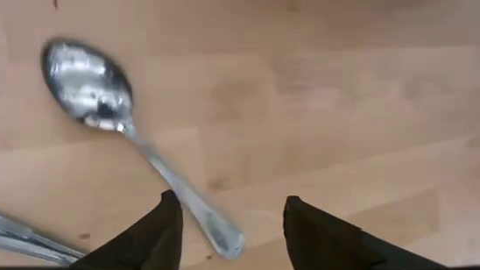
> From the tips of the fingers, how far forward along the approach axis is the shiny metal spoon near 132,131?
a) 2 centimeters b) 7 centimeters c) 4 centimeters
b
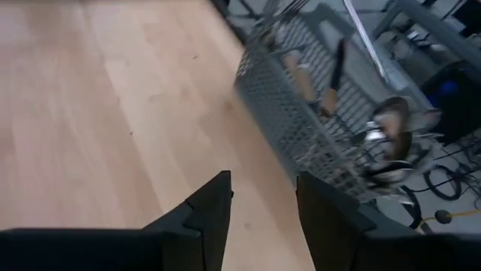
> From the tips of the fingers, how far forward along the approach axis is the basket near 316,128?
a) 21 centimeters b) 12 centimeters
a
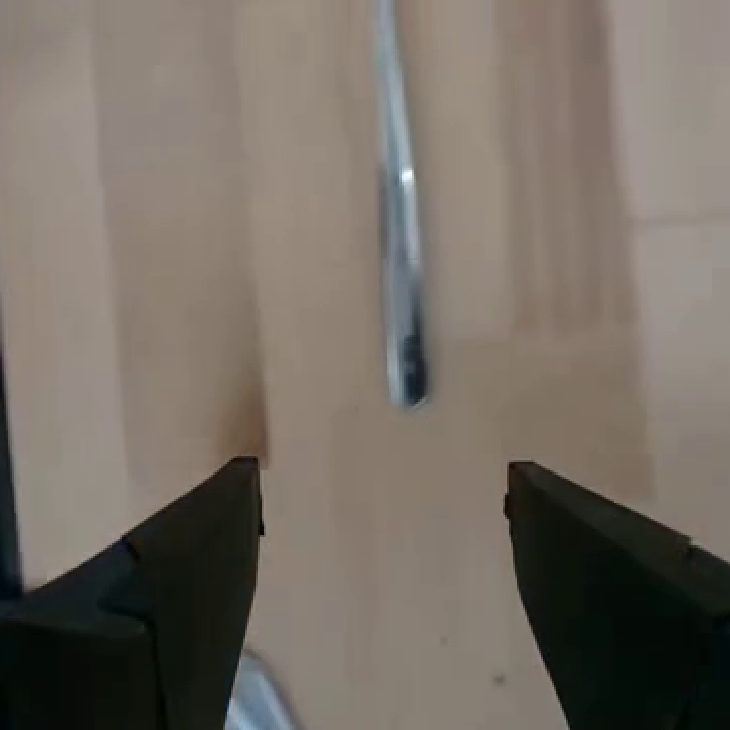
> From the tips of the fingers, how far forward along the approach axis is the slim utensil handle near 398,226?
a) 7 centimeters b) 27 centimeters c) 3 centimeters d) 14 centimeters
a
